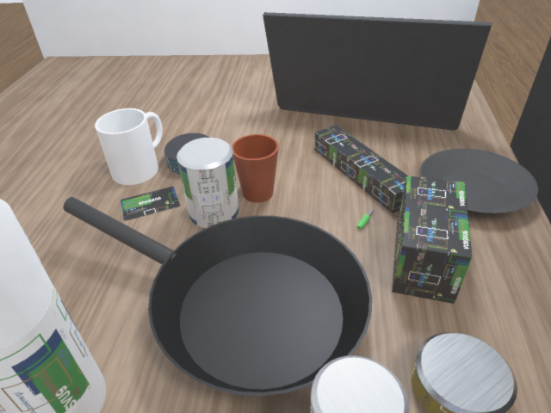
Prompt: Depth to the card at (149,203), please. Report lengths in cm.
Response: 66.2 centimeters

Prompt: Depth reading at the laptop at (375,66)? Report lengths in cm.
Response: 72.5 centimeters

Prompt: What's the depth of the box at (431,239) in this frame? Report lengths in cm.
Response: 48.2 centimeters

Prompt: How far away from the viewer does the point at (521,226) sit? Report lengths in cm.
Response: 60.6 centimeters

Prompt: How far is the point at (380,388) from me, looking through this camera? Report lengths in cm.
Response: 31.1 centimeters

